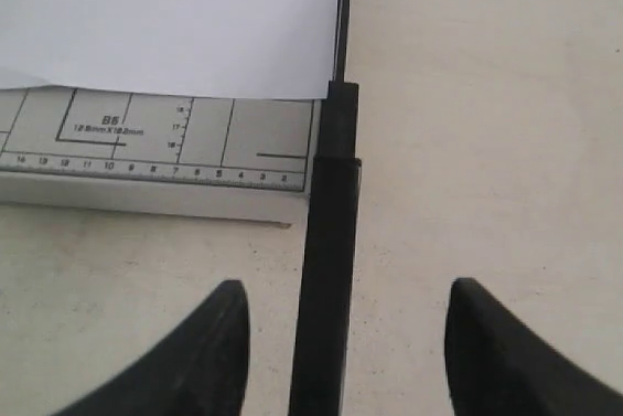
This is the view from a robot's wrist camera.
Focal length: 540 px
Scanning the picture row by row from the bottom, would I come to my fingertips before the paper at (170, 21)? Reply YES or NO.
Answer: YES.
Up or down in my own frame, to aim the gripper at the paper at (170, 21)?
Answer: Up.
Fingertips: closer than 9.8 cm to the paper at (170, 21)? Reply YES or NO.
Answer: NO.
